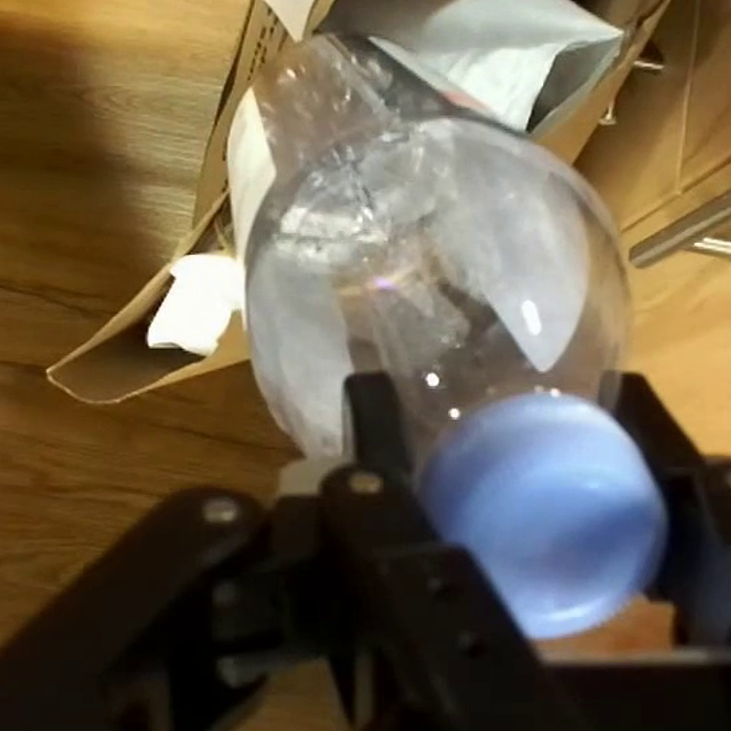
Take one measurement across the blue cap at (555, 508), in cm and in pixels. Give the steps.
True size ≈ 3.4 cm
Edges: (475, 415), (632, 598)
Size in pixels = √((632 − 475)² + (598 − 415)²) = 241 px
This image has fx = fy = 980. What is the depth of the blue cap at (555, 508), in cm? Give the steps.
Depth = focal length × true size ÷ size in pixels = 980 × 3.4 ÷ 241 = 13.8 cm
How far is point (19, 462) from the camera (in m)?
0.83
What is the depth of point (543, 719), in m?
0.08
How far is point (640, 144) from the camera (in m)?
0.55
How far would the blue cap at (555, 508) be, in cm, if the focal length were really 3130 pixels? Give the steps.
Depth = focal length × true size ÷ size in pixels = 3130 × 3.4 ÷ 241 = 44.2 cm
